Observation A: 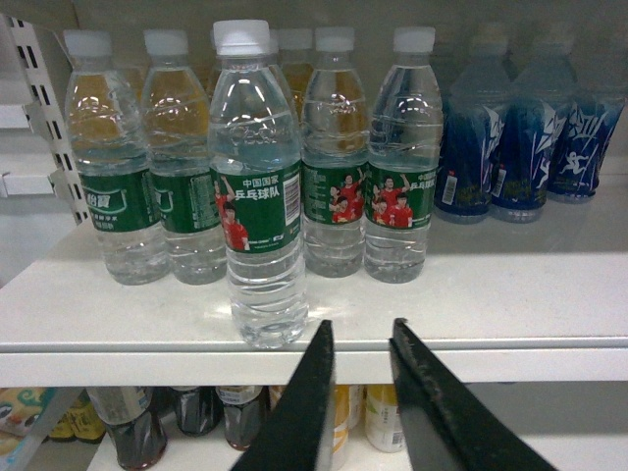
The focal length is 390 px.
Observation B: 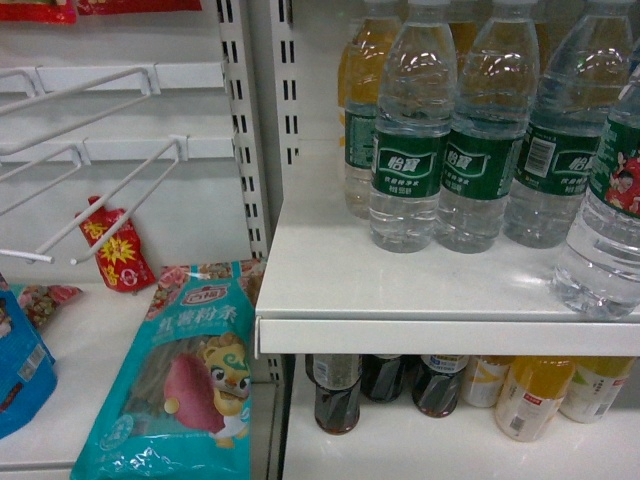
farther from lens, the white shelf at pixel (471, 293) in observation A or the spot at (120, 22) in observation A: The spot at (120, 22) in observation A.
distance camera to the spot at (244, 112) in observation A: 23.4 centimetres.
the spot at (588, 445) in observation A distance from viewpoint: 55.4 centimetres.
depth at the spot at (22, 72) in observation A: 53.0 centimetres.
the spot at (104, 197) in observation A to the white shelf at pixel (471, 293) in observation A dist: 35.0 centimetres.
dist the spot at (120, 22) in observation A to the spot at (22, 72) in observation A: 16.1 centimetres.
